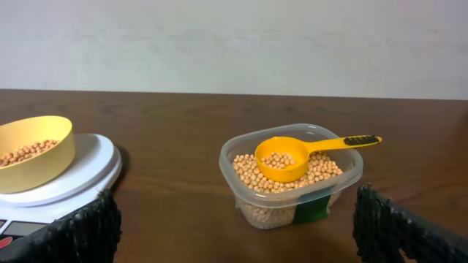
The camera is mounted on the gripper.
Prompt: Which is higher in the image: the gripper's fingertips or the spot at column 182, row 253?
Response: The gripper's fingertips.

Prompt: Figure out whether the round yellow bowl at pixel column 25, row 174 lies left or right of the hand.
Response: Left.

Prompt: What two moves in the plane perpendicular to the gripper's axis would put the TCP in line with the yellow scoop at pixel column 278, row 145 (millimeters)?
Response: Right by 60 mm and down by 75 mm.

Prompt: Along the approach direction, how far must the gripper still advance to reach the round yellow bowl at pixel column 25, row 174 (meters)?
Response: 0.141 m.

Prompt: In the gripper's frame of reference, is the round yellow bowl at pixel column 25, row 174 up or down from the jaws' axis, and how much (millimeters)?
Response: Down by 81 mm.

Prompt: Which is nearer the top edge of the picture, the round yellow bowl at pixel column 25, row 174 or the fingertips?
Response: The round yellow bowl at pixel column 25, row 174.

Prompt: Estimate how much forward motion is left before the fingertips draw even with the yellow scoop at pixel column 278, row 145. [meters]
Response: 0.202 m.

